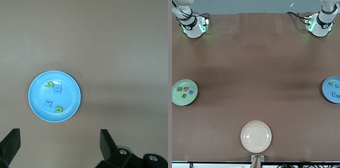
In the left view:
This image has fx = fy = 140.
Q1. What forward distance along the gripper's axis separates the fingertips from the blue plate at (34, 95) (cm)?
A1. 36.9 cm.

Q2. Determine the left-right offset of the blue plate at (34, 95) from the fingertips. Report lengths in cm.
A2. Left by 12.5 cm.

